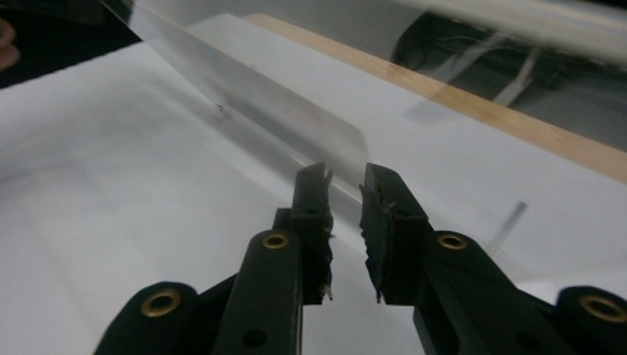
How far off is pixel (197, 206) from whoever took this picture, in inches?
Its depth is about 11.5in.

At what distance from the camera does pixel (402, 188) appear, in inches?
I'd say 3.5in.

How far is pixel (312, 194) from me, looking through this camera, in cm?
About 8.9cm from the camera.

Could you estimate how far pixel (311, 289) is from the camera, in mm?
Looks like 78mm.

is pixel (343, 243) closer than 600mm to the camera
Yep

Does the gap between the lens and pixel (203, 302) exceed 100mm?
Nope

